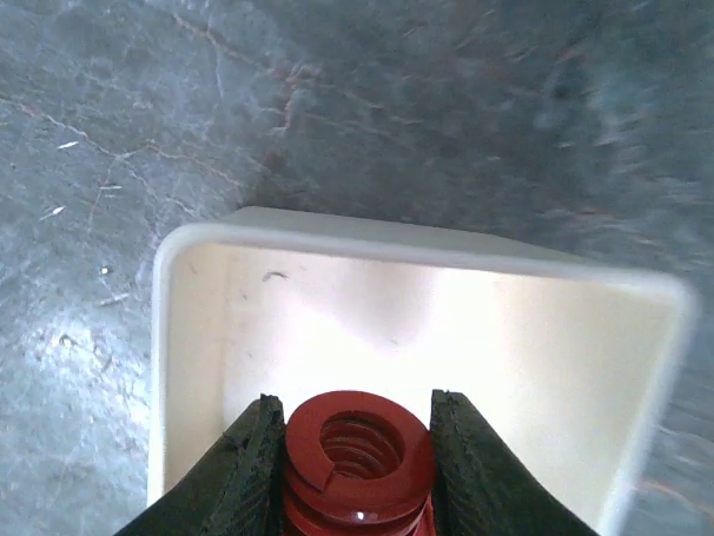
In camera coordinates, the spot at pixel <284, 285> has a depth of 152 mm.
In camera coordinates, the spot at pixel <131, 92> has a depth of 132 mm.
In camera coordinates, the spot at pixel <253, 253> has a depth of 149 mm.
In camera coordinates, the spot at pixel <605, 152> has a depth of 158 mm.
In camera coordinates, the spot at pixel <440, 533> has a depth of 82 mm.
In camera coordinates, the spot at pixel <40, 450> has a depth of 153 mm.
